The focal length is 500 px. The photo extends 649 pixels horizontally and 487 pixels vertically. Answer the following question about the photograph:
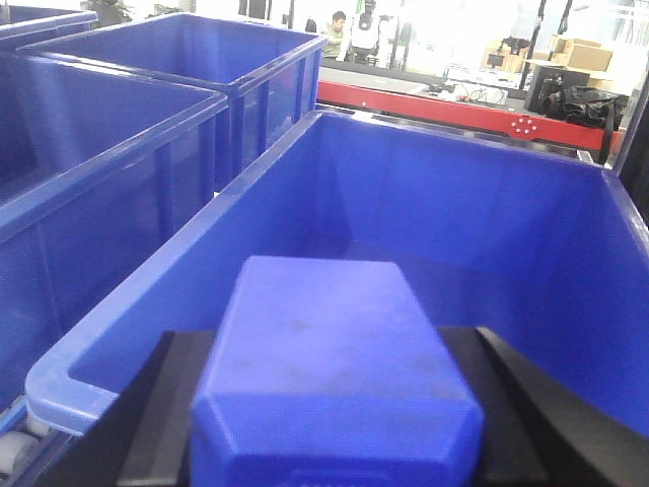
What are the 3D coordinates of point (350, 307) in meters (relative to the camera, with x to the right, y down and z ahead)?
(0.005, 0.016, 0.094)

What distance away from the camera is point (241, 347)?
7.9 cm

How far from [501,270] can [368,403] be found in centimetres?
62.0

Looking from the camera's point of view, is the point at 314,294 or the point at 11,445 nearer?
the point at 314,294

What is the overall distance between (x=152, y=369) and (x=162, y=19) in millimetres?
1040

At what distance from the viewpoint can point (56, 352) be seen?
25.2cm

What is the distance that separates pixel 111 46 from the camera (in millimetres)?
864

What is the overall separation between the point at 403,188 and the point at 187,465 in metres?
0.582

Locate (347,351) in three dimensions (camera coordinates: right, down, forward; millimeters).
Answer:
(4, 20, 80)

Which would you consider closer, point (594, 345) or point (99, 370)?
point (99, 370)

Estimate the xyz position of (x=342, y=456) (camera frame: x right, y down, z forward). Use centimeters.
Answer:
(0.2, 2.9, 6.1)

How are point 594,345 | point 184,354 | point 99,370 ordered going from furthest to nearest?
1. point 594,345
2. point 99,370
3. point 184,354

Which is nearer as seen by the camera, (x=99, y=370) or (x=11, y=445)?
(x=99, y=370)

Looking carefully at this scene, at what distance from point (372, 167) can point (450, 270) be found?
0.553 ft

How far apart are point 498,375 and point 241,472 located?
5.4cm

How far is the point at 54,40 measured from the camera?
29.82 inches

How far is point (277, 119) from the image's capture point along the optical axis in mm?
845

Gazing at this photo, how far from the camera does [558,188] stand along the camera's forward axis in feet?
1.918

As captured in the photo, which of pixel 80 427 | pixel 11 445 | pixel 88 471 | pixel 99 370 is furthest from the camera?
pixel 11 445

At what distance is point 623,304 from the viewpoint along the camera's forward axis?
415mm

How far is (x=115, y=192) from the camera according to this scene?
463 mm

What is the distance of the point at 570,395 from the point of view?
82 mm

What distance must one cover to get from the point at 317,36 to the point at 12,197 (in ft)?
2.054
